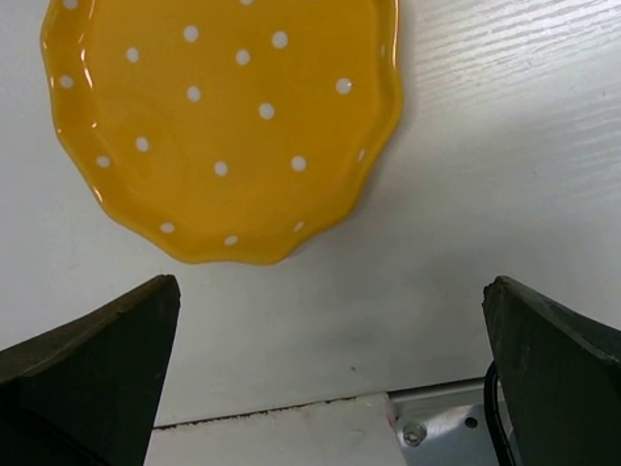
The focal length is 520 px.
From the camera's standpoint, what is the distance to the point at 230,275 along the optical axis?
0.293 metres

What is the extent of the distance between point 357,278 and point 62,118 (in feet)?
0.592

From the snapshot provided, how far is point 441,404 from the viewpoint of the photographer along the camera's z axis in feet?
0.860

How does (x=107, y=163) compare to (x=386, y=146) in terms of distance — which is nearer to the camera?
(x=386, y=146)

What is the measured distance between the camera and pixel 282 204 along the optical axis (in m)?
0.261

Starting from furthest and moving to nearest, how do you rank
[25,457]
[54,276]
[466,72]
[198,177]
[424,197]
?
[54,276] → [198,177] → [424,197] → [466,72] → [25,457]

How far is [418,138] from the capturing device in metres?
0.238

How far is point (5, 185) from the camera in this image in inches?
13.26

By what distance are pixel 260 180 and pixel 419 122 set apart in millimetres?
84

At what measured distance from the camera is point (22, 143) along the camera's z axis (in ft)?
1.060

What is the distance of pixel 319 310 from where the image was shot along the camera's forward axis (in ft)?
0.914

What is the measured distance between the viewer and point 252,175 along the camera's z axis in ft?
0.866

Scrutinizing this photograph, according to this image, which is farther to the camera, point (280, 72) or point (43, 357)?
point (280, 72)

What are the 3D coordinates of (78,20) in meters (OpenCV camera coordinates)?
(-0.123, -0.113, 0.274)

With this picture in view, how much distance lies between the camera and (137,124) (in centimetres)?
28.1

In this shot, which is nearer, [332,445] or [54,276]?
[332,445]

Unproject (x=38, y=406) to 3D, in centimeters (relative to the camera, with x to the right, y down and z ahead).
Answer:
(-4.2, 2.7, 8.3)

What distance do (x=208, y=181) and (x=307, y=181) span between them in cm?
5.6

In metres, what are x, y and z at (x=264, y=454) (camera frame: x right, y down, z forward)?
(-0.027, 0.130, 0.309)

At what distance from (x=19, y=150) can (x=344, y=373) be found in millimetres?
240

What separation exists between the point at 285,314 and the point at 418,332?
2.87 inches

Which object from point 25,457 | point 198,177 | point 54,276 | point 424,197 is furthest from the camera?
point 54,276

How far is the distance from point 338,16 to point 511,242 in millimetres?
130
